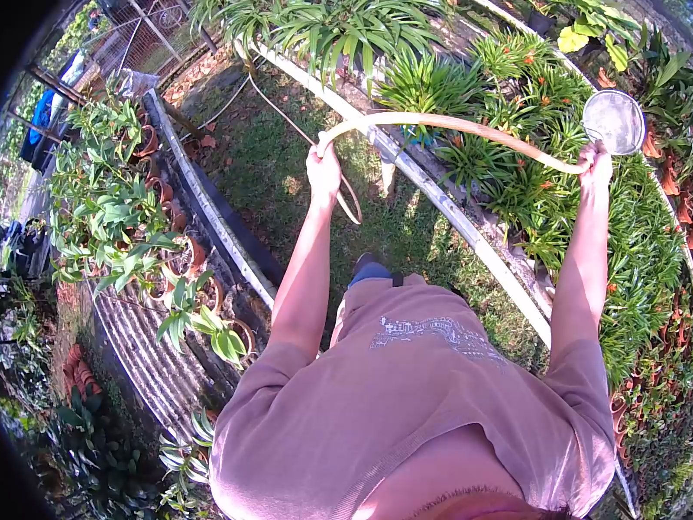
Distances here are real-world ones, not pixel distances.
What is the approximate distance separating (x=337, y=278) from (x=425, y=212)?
626mm

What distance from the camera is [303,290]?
0.418m

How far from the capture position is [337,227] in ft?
4.845

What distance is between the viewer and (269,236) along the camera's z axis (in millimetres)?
1531

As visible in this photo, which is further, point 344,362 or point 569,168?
point 569,168

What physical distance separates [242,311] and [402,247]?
2.993ft

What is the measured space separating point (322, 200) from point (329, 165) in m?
0.071

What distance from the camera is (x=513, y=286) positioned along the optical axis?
78.9 cm

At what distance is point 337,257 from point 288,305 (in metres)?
1.064

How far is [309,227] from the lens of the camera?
45.4 centimetres

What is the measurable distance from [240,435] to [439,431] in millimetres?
166

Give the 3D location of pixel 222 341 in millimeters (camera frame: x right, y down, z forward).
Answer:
(-328, 205, 619)

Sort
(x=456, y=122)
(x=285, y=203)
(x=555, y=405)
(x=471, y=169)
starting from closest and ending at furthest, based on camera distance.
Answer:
(x=555, y=405) → (x=456, y=122) → (x=471, y=169) → (x=285, y=203)

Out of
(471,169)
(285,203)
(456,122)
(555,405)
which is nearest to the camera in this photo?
(555,405)

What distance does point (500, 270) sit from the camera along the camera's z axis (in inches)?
31.61

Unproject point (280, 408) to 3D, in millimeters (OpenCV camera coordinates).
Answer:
(-64, 134, 211)

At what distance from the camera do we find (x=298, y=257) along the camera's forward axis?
1.452ft

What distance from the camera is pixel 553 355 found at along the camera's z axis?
294mm

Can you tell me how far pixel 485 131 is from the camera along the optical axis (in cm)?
27.5

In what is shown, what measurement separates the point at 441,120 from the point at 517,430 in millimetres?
348

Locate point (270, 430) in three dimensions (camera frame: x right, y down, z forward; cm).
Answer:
(-7.1, 14.5, 19.0)

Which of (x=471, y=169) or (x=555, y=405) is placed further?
(x=471, y=169)

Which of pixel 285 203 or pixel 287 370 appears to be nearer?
pixel 287 370
